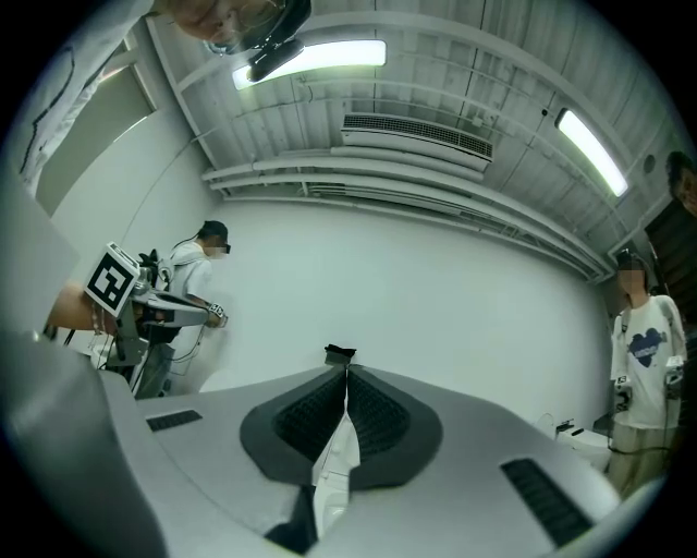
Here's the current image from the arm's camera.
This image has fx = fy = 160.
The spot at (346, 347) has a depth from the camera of 111.6 cm.
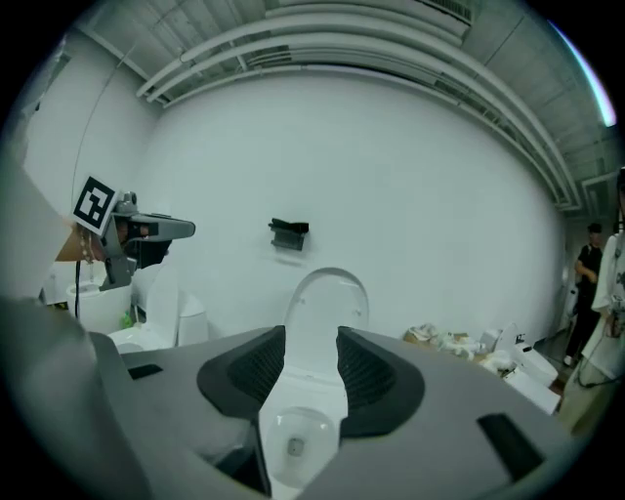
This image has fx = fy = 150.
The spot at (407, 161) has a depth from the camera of 76.4 cm.
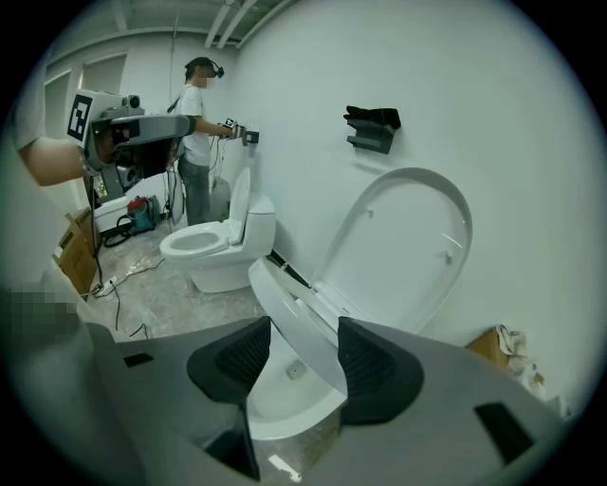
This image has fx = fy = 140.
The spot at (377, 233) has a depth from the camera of 41.4 cm.
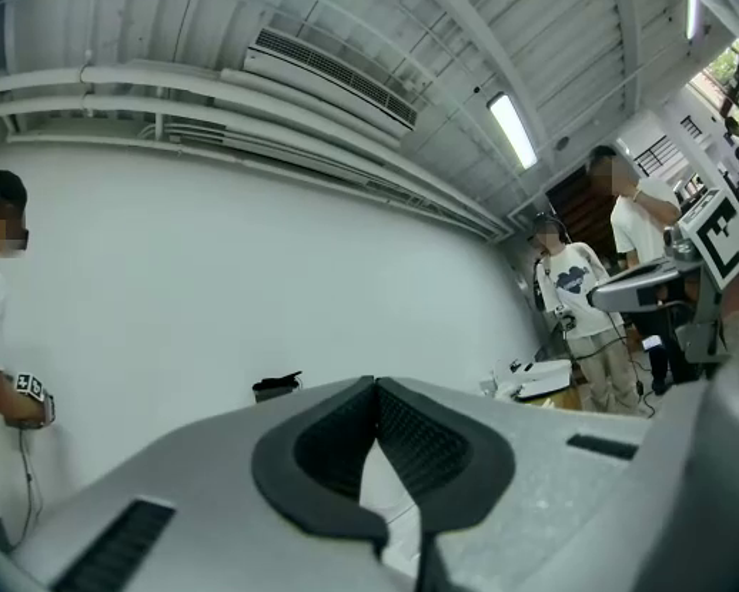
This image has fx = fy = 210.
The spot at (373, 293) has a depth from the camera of 152.6 cm.
